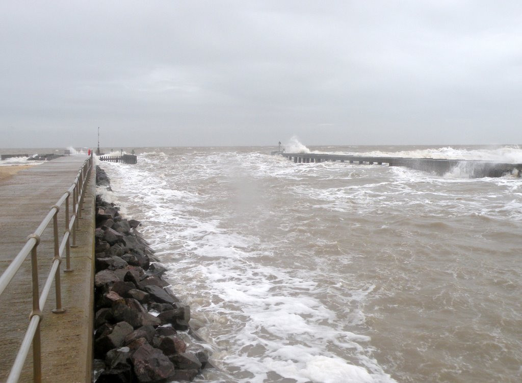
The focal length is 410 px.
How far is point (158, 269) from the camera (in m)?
6.703
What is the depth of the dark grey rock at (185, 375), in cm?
373.8
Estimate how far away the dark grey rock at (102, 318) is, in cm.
435.2
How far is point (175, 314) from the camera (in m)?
4.836
